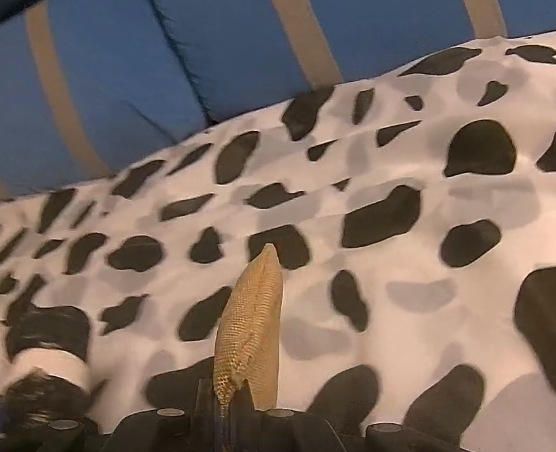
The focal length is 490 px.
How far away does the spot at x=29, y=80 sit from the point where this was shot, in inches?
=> 27.2 inches
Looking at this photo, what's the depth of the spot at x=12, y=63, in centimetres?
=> 68.6 centimetres
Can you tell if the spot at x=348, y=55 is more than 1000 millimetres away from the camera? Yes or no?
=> no
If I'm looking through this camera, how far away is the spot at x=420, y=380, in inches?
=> 10.9 inches
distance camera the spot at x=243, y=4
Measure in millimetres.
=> 589 millimetres
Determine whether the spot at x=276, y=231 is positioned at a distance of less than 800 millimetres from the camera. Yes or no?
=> yes
